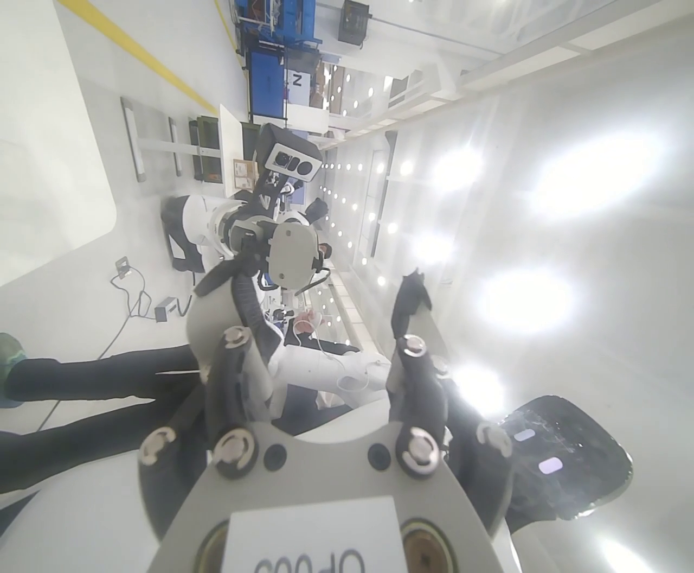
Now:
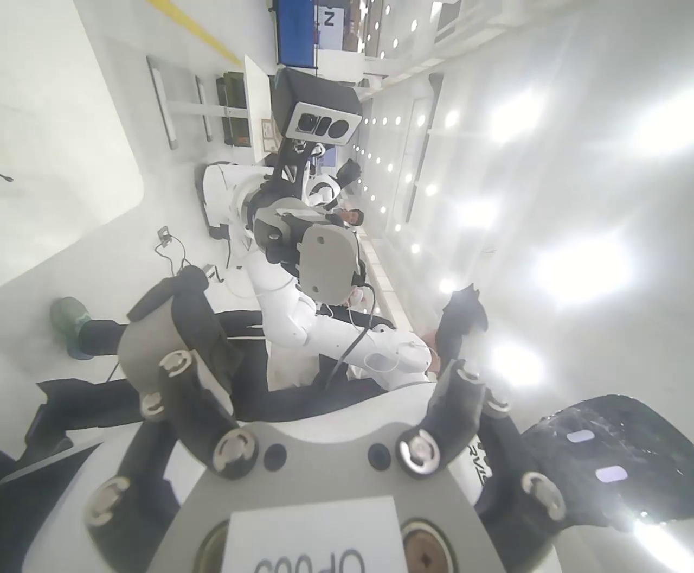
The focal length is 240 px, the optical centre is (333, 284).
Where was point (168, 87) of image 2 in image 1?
[141, 125]
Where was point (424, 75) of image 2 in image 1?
[381, 131]
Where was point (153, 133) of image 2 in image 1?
[120, 166]
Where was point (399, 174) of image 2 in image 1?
[363, 213]
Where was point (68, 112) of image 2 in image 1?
[51, 145]
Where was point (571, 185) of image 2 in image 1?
[506, 226]
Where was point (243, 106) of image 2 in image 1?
[215, 147]
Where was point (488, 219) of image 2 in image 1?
[443, 254]
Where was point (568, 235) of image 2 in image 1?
[509, 267]
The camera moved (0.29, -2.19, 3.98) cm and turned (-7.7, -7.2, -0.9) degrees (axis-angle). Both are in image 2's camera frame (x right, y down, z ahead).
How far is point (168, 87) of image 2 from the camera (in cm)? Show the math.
Match in image 1: (141, 125)
Lens distortion: small
Without the rotation = (141, 125) rotated by (7.7, 7.2, 0.9) degrees = (173, 89)
Parallax in x = 173 - 168 = 5 px, too small to triangulate
Depth: about 169.1 cm
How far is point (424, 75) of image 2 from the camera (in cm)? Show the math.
Match in image 1: (381, 131)
Lens distortion: small
Without the rotation = (381, 131) rotated by (7.7, 7.2, 0.9) degrees = (423, 75)
Parallax in x = 423 - 424 = -1 px, too small to triangulate
Depth: about 543.4 cm
